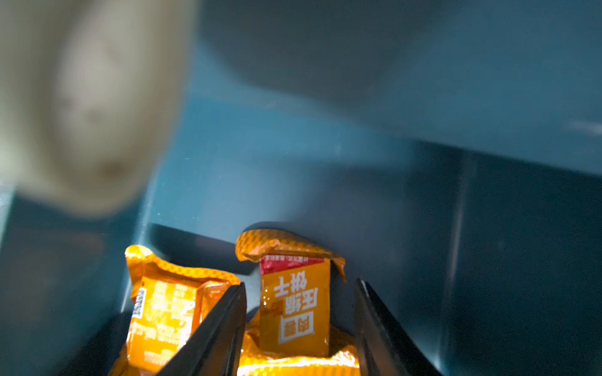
Let me check the distance from the orange cookie packet at 294,309 to the surface at 212,279. Roughly is fine. 44 mm
What's the distance from my viewpoint to the orange cookie packet at 294,309? Roughly is fine. 97 mm
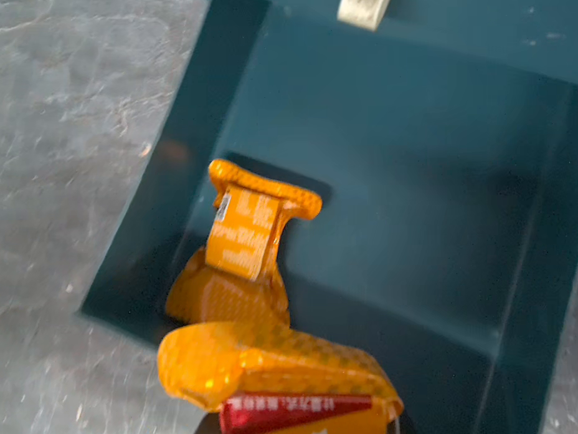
Let me check the distance from the surface at 317,303 to the surface at 322,121. Roughly is fine. 99 mm
What's the distance from my viewpoint to the surface at 322,121? Roughly is fine. 248 mm
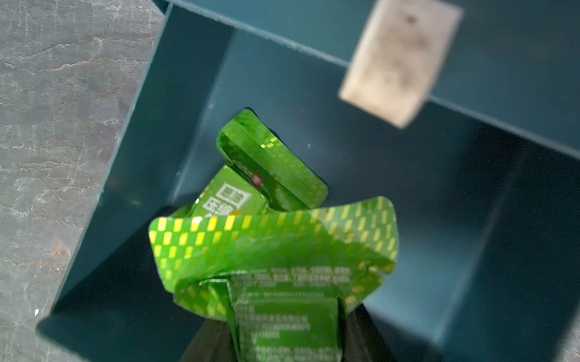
Let me check the distance from the green cookie at 281,264 to the surface at 353,258. Roughly is fine. 21 mm
What's the distance from my viewpoint to the surface at 17,329? Roughly is fine. 265 mm
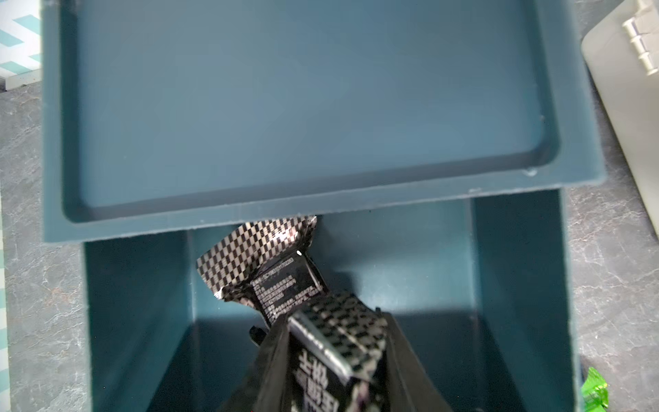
Let me check the distance from the teal drawer cabinet at 286,89 to the black-silver cookie packet at 342,332. Roughly is fine. 78 mm
What's the distance from my viewpoint to the surface at 442,39? Roughly is fine. 75 mm
